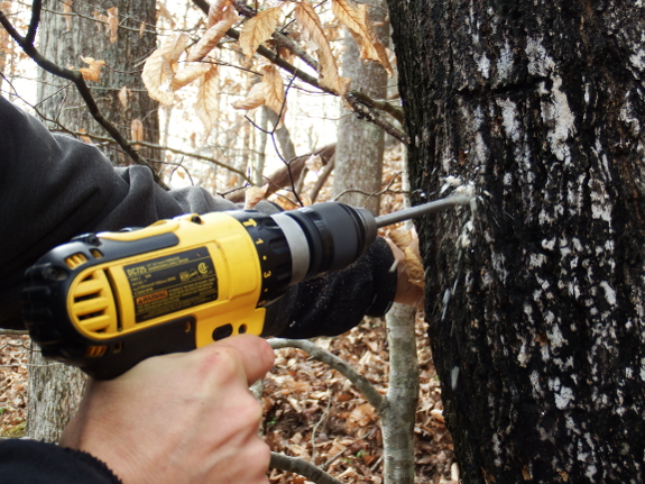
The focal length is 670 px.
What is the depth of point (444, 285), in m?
0.54
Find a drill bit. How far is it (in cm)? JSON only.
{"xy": [423, 209], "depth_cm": 51.9}
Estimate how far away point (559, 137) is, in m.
0.47
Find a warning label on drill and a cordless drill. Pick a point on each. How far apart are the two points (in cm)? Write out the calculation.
Warning label on drill: pixel (172, 283), depth ≈ 46.6 cm
Cordless drill: pixel (184, 280), depth ≈ 47.1 cm
Difference in the image plane ≈ 0.8 cm
Depth difference = 47.1 − 46.6 = 0.5 cm
Total distance = √(difference in the image plane² + depth difference²) = √(0.8² + 0.5²) = 0.9 cm
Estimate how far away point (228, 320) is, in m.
0.50
